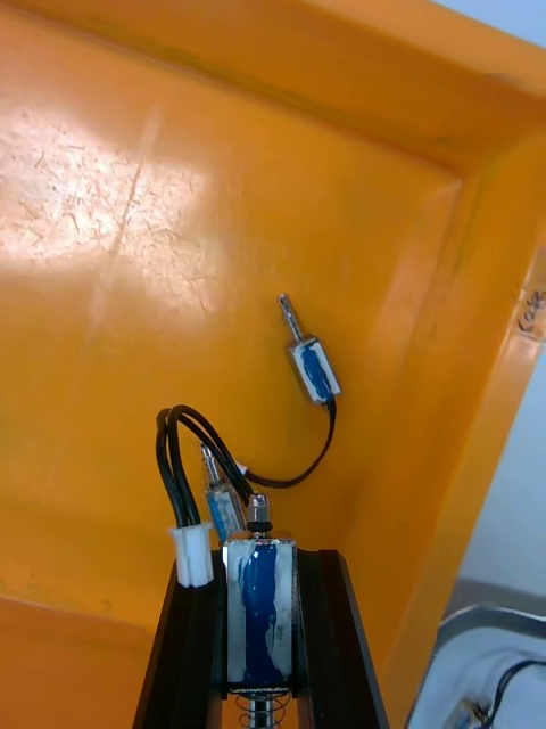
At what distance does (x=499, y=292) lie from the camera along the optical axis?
171mm

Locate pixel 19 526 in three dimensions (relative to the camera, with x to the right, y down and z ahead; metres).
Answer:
(-0.120, 0.086, 0.220)

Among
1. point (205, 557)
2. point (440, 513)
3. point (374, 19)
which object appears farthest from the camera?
point (440, 513)

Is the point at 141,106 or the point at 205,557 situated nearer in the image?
the point at 205,557

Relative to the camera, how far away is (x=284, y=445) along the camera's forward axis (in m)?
0.227

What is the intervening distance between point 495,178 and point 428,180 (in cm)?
3.3

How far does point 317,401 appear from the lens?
21.2 centimetres

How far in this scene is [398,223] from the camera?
0.721 ft

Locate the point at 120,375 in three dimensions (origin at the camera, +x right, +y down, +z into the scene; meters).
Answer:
(-0.069, 0.011, 0.216)

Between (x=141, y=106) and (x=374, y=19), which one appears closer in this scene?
(x=374, y=19)

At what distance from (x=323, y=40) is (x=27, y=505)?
240 millimetres

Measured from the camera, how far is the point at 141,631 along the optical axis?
23.0 cm

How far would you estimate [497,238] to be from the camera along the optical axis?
18.1 cm

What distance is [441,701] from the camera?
0.252 m

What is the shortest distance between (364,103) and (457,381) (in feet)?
0.404

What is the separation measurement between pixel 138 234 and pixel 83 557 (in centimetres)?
16.3

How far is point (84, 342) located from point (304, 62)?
6.05 inches

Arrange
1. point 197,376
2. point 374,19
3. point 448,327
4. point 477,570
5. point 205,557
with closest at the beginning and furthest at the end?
point 205,557
point 374,19
point 448,327
point 197,376
point 477,570

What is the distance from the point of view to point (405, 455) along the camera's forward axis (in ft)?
0.662

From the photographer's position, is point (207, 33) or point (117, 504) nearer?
point (207, 33)

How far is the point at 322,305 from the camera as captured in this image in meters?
0.221

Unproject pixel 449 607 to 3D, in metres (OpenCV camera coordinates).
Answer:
(0.105, 0.143, 0.248)

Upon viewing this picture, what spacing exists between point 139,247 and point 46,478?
122 millimetres
